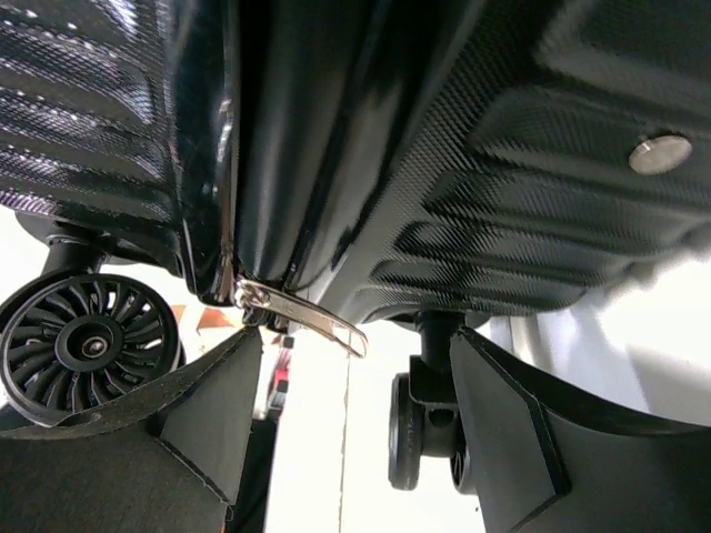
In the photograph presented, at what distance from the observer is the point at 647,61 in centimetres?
6.5

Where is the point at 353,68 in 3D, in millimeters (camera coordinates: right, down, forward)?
(-2, -31, 67)

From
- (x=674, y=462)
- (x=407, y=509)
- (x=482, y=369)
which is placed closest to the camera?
(x=674, y=462)

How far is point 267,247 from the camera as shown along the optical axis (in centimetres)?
11.3

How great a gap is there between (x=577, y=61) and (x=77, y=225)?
0.166 m

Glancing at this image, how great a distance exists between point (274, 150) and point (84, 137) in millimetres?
48

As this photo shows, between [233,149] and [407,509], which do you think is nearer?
[233,149]

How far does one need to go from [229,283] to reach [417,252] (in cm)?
6.2

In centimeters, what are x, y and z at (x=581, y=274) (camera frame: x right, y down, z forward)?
(6.5, 0.1, 13.0)

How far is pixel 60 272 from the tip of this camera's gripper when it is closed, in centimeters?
10.6

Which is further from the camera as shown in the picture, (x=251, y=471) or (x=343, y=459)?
(x=251, y=471)

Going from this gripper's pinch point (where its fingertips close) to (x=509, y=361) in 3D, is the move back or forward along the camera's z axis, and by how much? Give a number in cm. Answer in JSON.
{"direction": "back", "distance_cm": 4.3}

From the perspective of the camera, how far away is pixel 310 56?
0.064 m

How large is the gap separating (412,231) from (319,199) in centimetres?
2.7

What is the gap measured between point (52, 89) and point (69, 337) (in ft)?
0.277

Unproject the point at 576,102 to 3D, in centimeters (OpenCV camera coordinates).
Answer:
(3.6, -2.8, 7.2)

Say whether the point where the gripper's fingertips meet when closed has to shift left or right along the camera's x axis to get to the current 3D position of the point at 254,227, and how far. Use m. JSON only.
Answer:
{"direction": "left", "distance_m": 0.024}

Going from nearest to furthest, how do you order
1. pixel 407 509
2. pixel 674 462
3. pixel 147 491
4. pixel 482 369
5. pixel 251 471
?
pixel 674 462
pixel 147 491
pixel 482 369
pixel 407 509
pixel 251 471

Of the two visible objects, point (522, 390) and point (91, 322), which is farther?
point (91, 322)

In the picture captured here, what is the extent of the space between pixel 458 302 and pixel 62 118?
4.84 inches

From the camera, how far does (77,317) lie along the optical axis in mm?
143

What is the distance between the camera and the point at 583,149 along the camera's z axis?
0.269ft

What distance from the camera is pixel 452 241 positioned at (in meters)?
0.114

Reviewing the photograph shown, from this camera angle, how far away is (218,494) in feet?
0.337

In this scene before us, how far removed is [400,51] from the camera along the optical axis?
65 millimetres

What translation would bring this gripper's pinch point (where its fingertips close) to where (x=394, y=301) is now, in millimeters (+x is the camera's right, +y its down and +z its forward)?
(14, -11, 7)

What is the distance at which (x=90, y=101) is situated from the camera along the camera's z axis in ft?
0.286
